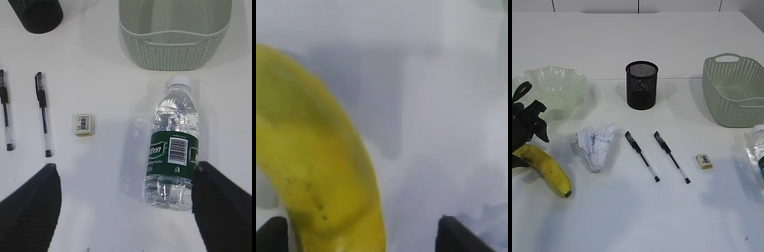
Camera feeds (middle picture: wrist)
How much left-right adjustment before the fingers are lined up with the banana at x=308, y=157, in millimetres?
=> 17 mm left
